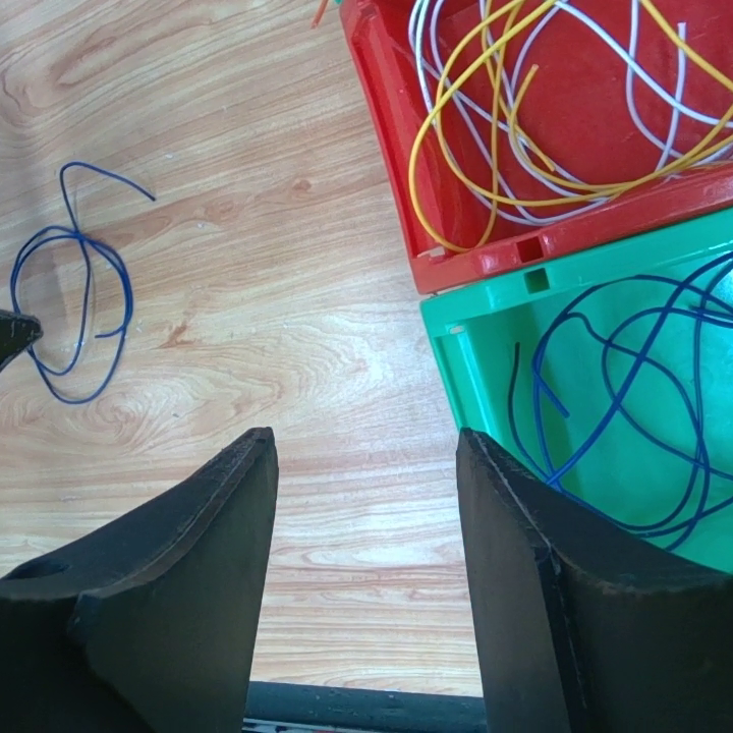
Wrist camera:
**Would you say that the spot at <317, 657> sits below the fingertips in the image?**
yes

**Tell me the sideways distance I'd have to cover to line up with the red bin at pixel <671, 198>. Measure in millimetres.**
right 86

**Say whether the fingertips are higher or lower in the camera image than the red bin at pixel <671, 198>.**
lower

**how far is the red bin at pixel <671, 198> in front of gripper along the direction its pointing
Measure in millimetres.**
70

